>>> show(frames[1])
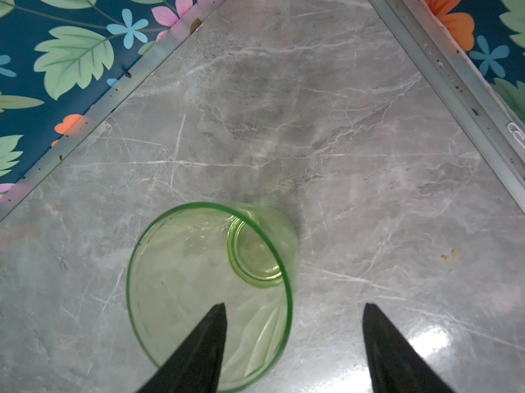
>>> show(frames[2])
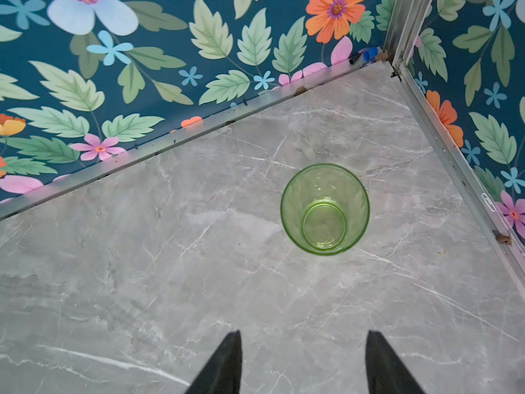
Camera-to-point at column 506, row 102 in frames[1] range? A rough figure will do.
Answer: Roughly 0.17 meters.
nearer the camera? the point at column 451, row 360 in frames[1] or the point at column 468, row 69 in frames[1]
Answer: The point at column 451, row 360 in frames[1].
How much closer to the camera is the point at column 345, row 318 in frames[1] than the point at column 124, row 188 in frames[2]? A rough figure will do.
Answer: 0.23 meters.
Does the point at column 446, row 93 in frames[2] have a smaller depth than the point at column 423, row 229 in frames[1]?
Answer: Nope.
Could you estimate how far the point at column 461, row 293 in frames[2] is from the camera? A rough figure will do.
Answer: Roughly 0.27 meters.
